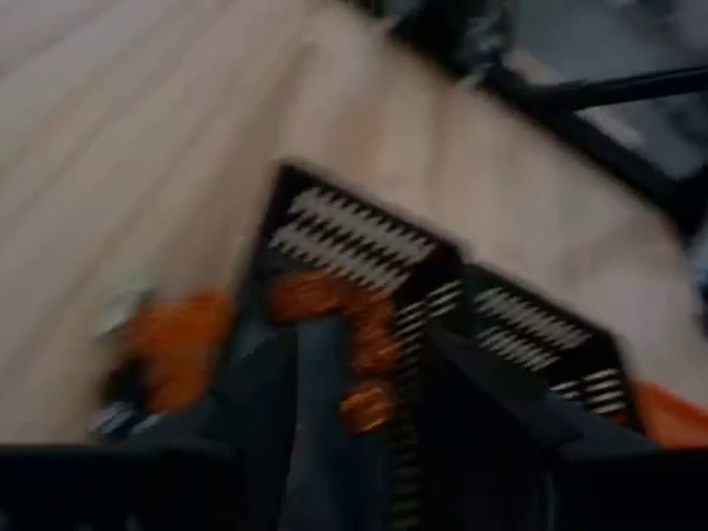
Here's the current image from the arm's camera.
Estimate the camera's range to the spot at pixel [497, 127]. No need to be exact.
Roughly 51 centimetres.
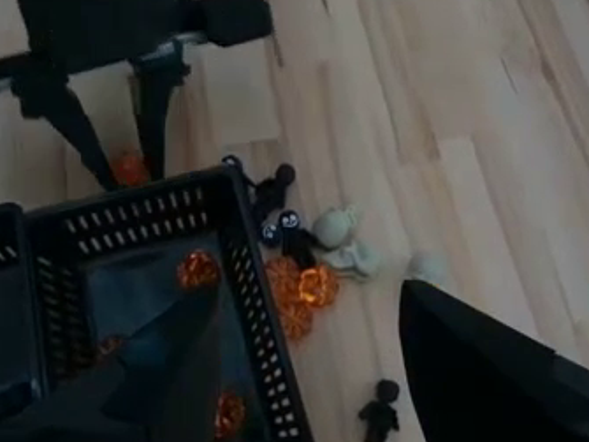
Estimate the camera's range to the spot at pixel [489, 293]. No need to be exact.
Roughly 34 centimetres.
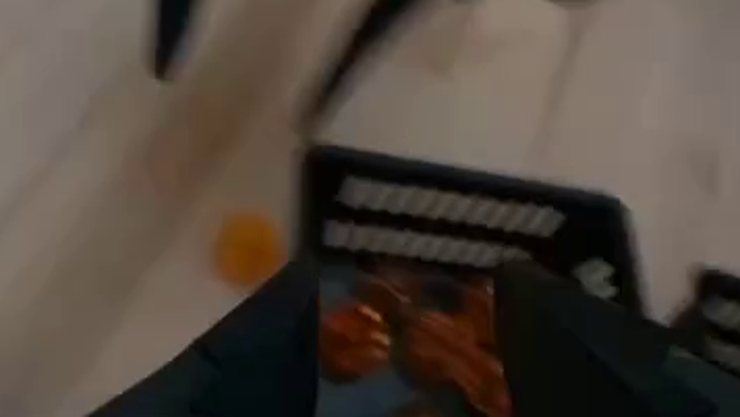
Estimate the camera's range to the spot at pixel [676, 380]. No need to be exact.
Roughly 7 centimetres.
